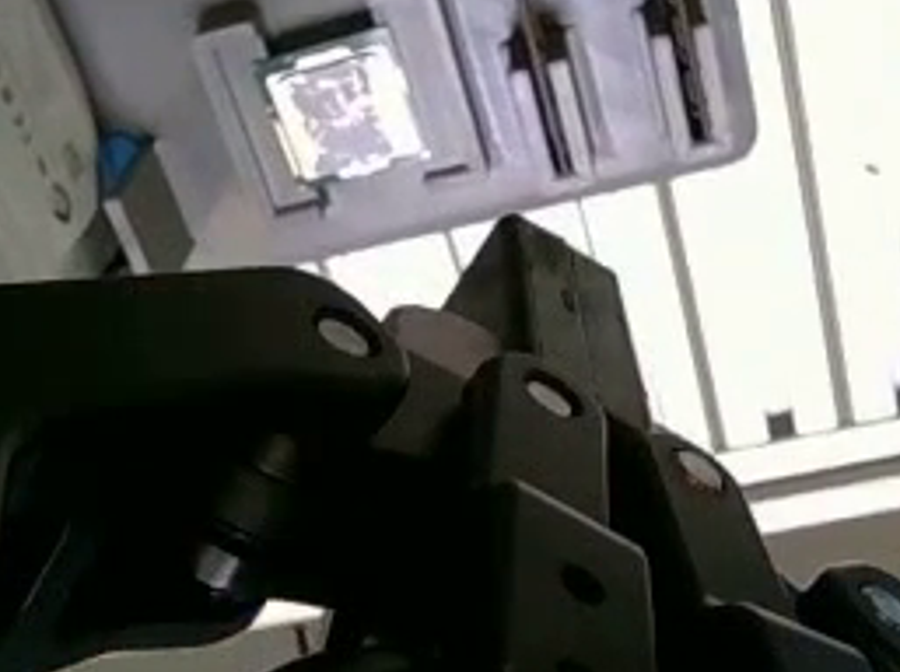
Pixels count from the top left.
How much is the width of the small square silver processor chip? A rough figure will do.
36 millimetres.

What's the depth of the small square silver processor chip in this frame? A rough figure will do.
358 millimetres.

